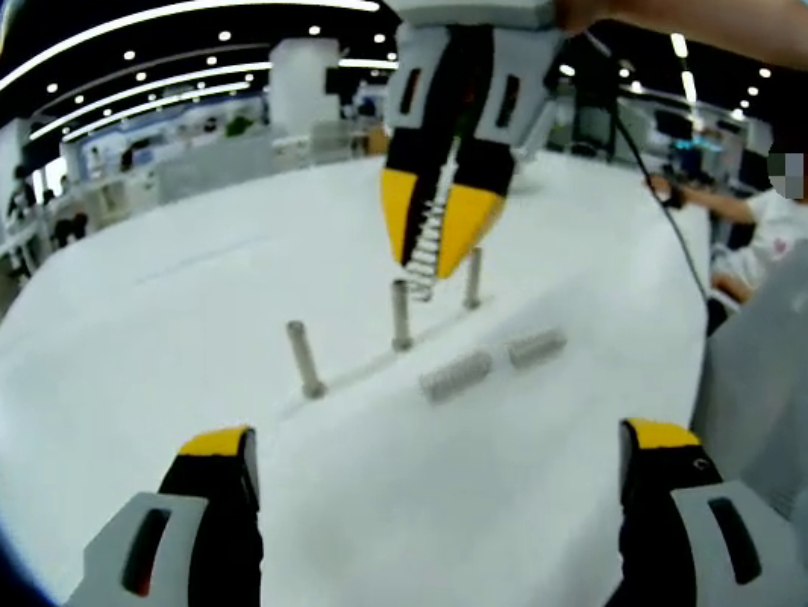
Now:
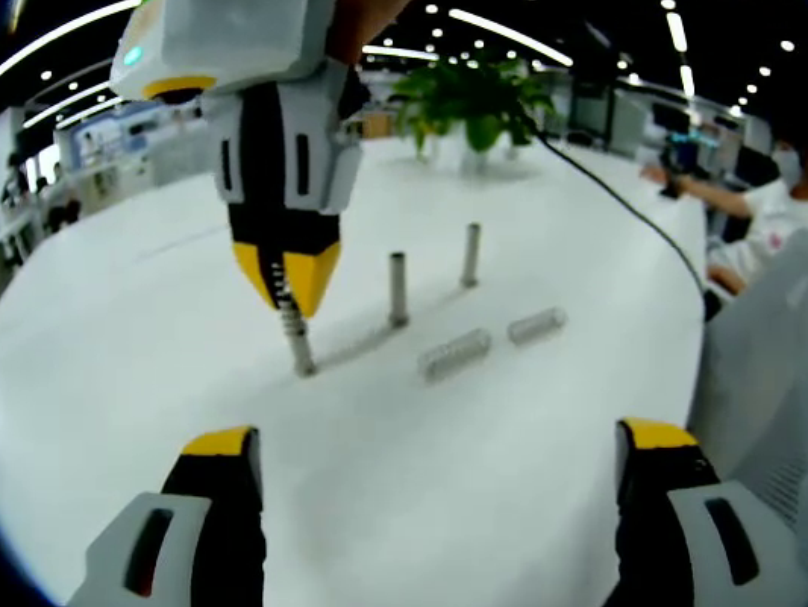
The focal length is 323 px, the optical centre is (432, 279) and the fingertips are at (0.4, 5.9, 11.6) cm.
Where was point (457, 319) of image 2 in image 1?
[459, 341]
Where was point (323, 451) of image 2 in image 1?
[330, 469]
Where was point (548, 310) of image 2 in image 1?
[548, 331]
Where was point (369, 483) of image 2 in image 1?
[374, 500]
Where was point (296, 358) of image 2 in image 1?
[303, 379]
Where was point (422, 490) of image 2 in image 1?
[425, 508]
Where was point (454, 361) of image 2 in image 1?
[456, 383]
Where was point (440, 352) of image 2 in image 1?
[442, 375]
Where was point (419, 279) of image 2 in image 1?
[421, 304]
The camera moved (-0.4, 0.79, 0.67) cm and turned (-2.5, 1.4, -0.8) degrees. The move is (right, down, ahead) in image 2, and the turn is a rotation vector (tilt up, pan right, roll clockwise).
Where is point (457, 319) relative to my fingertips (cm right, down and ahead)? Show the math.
Match in image 1: (459, 341)
Lens distortion: small
Corrected for the turn = (459, 341) rotated by (2.5, -1.4, 0.8) degrees = (450, 327)
Disparity in y = 327 − 319 = 8 px, too small to triangulate
Depth ≈ 25.4 cm
Right of the camera = (x − centre x) × depth / focal length = (457 − 432) × 25.4 / 323 = 2.0 cm
Down from the camera = (y − centre y) × depth / focal length = (319 − 279) × 25.4 / 323 = 3.1 cm
Offset = (right, down, depth) − fingertips = (2.0, 3.1, 25.4) − (0.4, 5.9, 11.6) = (1.6, -2.8, 13.8) cm
Would closing now pinch that exact spot? no
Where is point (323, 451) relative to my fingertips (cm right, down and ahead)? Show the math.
Match in image 1: (330, 469)
Lens distortion: too large to triangulate
Depth ≈ 14.9 cm
Right of the camera ≈ -5.9 cm
Down from the camera ≈ 9.3 cm
Offset = (right, down, depth) − fingertips = (-5.9, 9.3, 14.9) − (0.4, 5.9, 11.6) = (-6.3, 3.4, 3.3) cm
Would closing now pinch that exact spot? no
